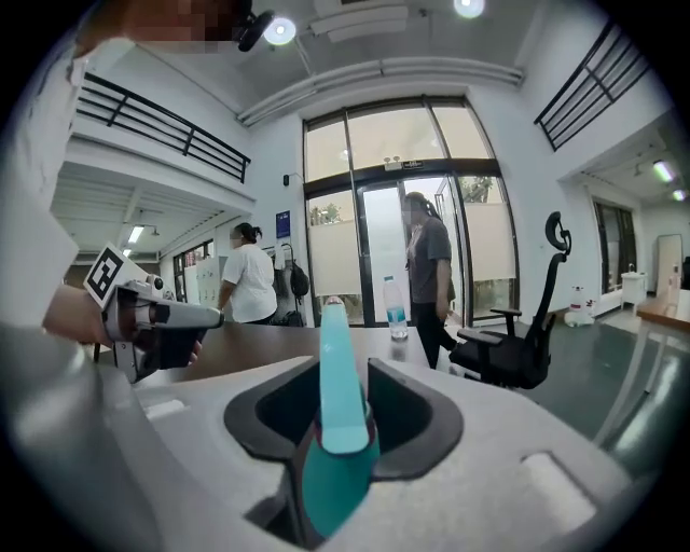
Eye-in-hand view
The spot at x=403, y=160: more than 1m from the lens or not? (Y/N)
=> Y
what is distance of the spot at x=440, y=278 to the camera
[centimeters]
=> 94.8cm
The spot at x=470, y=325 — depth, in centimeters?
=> 210.9cm
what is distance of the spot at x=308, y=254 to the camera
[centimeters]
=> 276.4cm
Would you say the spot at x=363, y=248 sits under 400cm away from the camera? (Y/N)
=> Y
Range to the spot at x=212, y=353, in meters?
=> 0.459m
